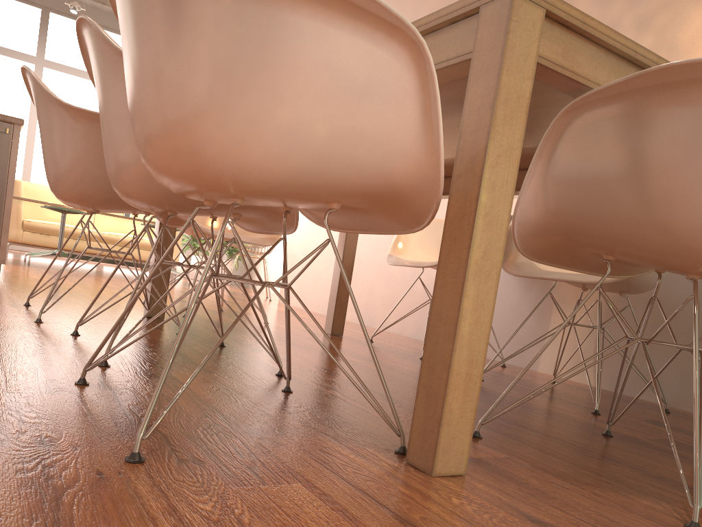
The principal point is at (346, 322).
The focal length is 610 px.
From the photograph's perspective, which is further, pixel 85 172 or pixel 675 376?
pixel 675 376

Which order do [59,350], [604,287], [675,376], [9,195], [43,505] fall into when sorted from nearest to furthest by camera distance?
[43,505]
[59,350]
[604,287]
[675,376]
[9,195]

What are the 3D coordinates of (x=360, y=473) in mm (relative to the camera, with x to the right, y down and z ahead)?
(23, 240, 964)

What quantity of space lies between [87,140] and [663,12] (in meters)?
2.41

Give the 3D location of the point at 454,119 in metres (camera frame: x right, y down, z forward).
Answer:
(0.30, -0.56, 1.68)

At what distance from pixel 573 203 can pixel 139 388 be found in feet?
3.21

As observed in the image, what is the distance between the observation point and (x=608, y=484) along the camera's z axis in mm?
1128

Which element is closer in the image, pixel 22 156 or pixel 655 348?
pixel 655 348

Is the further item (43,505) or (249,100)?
(249,100)

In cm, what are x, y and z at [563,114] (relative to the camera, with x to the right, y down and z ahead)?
(41, -39, 115)

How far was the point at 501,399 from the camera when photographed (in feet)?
4.36

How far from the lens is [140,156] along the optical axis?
107 centimetres

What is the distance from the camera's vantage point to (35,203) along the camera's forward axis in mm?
5235

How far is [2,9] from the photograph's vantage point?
7452 millimetres

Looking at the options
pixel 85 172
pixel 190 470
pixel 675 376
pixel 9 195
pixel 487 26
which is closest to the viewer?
pixel 190 470

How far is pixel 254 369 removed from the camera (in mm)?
1771

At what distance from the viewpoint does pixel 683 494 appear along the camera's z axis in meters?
1.14

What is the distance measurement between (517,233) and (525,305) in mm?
1893

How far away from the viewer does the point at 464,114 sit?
3.34ft

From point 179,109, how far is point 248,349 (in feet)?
4.32

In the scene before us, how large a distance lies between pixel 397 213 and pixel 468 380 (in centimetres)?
34

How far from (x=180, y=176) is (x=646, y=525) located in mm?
923

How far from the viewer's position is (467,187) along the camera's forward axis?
0.99 metres
